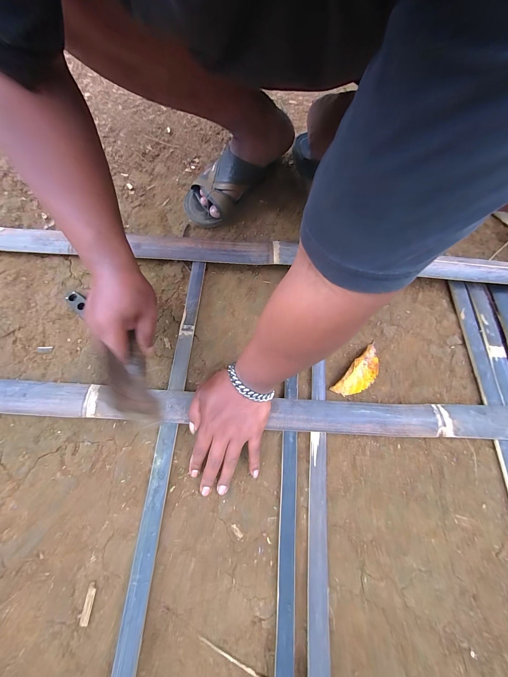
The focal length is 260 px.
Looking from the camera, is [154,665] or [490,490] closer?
[154,665]

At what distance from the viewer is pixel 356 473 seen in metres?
0.387

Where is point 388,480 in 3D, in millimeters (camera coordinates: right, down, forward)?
(200, 211, 386)

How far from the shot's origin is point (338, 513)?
365mm

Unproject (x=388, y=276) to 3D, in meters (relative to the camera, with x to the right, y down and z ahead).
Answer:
(0.085, -0.039, 0.164)

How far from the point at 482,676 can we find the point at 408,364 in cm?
38.6

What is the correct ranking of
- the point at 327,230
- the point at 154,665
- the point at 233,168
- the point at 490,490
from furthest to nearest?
1. the point at 233,168
2. the point at 490,490
3. the point at 154,665
4. the point at 327,230

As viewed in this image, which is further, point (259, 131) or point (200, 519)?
point (259, 131)

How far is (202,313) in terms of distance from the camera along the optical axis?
46.9 centimetres

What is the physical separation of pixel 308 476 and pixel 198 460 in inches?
6.37

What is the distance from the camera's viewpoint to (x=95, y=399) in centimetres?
38.9

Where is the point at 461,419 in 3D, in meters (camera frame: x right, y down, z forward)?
(0.319, 0.125, 0.398)

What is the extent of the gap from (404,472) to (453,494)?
0.227 feet

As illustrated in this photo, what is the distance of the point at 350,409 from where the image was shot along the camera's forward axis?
39.9 centimetres

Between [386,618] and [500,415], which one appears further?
[500,415]

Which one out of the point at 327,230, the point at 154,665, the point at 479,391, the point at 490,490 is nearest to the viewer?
the point at 327,230

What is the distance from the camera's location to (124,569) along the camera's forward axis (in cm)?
33.7

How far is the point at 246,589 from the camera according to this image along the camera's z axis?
1.094ft

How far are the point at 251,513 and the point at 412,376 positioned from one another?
33.8cm

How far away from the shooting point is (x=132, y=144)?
0.605m

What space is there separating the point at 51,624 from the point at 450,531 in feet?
1.747

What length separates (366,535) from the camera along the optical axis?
357 mm

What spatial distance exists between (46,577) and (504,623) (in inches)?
23.04
